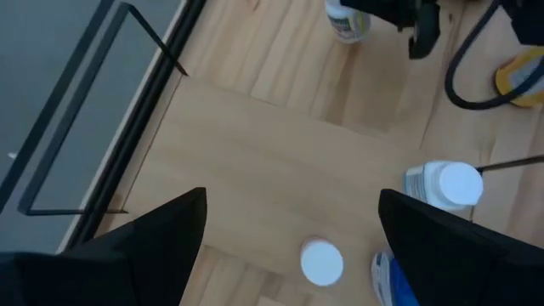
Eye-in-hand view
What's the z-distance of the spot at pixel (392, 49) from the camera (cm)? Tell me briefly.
Somewhere near 41.3 centimetres.

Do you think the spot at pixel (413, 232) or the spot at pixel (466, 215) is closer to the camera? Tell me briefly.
Should be the spot at pixel (413, 232).

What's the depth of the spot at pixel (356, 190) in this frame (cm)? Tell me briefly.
Maybe 33.4 centimetres.

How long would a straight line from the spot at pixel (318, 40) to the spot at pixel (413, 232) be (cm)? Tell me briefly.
Close to 39.4 centimetres.

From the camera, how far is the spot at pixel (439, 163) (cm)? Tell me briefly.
Close to 26.9 centimetres.

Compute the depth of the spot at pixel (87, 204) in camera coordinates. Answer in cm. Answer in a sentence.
It's 38.8 centimetres away.

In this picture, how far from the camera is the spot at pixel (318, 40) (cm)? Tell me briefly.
Depth: 42.4 centimetres.

